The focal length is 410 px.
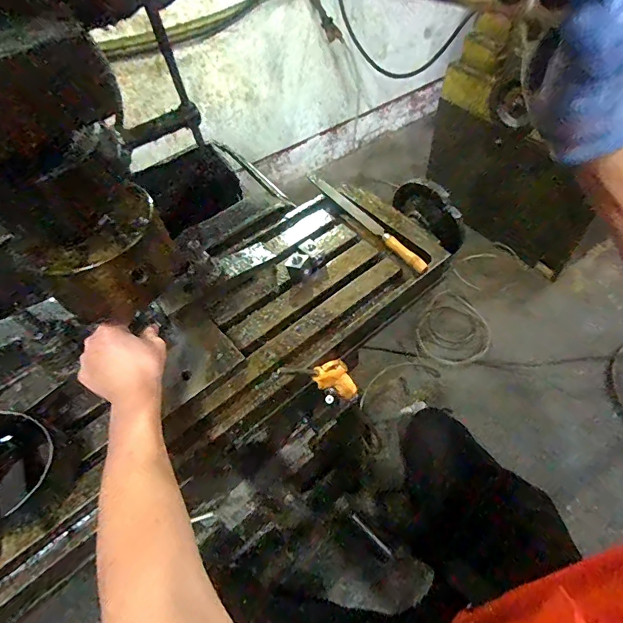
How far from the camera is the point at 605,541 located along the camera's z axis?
108.6 centimetres

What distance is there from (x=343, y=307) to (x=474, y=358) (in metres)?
1.025

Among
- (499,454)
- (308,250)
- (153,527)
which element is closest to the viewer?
(153,527)

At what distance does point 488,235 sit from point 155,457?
5.797 ft

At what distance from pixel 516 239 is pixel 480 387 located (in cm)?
73.2

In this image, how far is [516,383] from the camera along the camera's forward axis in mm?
1405

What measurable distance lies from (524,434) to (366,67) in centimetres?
169.6

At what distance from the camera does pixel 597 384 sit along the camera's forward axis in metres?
1.365

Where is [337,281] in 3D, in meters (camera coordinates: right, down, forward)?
(0.039, -0.043, 0.597)

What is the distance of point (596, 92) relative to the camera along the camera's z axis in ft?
0.660

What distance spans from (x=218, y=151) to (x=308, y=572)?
676 millimetres

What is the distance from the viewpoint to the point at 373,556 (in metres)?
0.591

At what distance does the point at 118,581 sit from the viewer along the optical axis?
0.253m

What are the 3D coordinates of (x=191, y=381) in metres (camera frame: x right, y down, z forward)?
(-0.139, 0.081, 0.500)

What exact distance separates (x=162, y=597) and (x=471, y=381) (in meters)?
1.311

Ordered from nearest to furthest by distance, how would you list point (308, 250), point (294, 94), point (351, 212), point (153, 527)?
point (153, 527), point (308, 250), point (351, 212), point (294, 94)

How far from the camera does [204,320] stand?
1.812 ft

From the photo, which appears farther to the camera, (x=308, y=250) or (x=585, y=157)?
(x=308, y=250)

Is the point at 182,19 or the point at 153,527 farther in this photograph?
the point at 182,19

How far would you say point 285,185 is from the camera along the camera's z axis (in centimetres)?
204.5

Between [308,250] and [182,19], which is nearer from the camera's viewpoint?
[308,250]

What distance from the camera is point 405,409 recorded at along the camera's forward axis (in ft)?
3.792

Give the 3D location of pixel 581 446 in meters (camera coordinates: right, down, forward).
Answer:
(0.866, 0.431, 1.265)
